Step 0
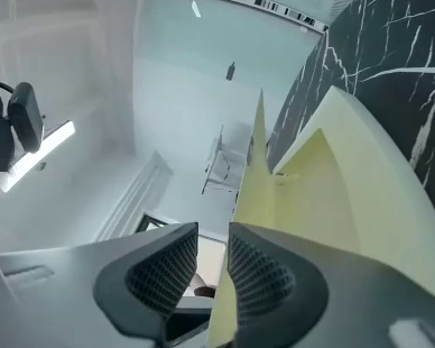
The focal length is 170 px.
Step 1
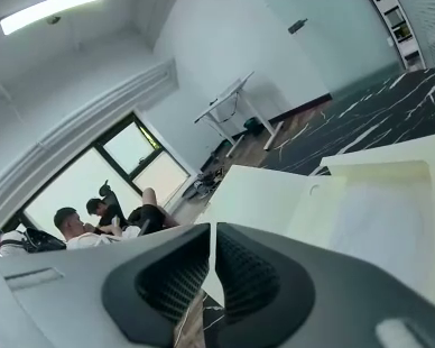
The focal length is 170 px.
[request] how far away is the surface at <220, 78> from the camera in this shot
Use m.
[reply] 2.47 m
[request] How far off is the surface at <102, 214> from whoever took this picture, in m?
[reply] 1.77 m
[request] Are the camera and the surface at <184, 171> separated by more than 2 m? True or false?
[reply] true
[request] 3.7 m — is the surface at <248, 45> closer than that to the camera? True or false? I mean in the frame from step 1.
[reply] true
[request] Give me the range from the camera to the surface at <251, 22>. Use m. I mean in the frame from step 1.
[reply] 1.54 m
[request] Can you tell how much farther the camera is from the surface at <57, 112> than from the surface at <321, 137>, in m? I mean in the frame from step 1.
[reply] 1.41 m
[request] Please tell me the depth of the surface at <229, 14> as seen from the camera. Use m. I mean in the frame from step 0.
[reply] 1.37 m
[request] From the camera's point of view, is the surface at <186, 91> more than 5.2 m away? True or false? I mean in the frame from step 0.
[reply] false
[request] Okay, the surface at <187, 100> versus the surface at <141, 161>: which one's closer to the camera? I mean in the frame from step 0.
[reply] the surface at <187, 100>
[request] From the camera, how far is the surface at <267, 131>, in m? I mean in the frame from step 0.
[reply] 2.51 m
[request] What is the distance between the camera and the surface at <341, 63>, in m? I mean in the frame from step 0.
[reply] 0.28 m
